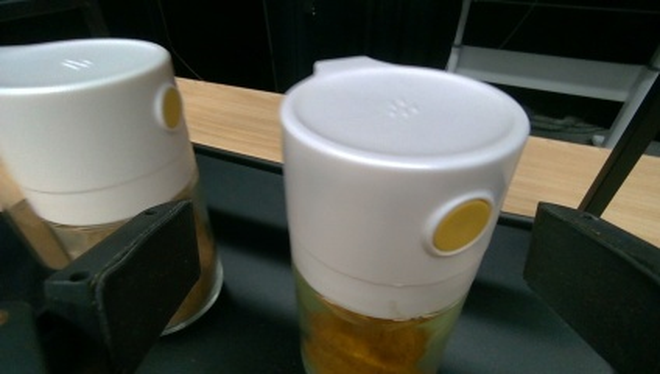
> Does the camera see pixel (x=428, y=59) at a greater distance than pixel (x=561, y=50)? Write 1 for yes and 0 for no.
1
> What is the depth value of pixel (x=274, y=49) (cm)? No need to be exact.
151 cm
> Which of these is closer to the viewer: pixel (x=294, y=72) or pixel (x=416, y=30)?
Pixel (x=294, y=72)
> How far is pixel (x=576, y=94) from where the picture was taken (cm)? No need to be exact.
157 cm
